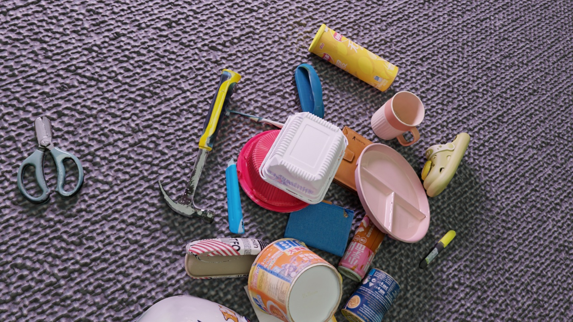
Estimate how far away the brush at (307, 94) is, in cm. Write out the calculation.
Edges: (305, 63), (317, 116)
True size across the view: about 12.2 cm
Size in the image = sqrt((317 - 305)^2 + (116 - 63)^2) = 54 px
Focal length: about 410 px
Distance = focal length * true size / size in the image = 410 * 12.2 / 54 = 92.6 cm
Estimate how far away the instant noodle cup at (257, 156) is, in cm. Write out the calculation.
Edges: (258, 133), (289, 212)
True size across the view: about 17.6 cm
Size in the image = sqrt((289 - 258)^2 + (212 - 133)^2) = 85 px
Distance = focal length * true size / size in the image = 410 * 17.6 / 85 = 84.9 cm
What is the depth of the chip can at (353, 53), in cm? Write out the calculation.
Edges: (314, 36), (393, 80)
True size across the view: about 21.7 cm
Size in the image = sqrt((393 - 314)^2 + (80 - 36)^2) = 90 px
Distance = focal length * true size / size in the image = 410 * 21.7 / 90 = 98.9 cm
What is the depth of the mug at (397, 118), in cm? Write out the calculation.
Edges: (402, 91), (402, 145)
True size across the view: about 12.7 cm
Size in the image = 145 - 91 = 54 px
Distance = focal length * true size / size in the image = 410 * 12.7 / 54 = 96.4 cm
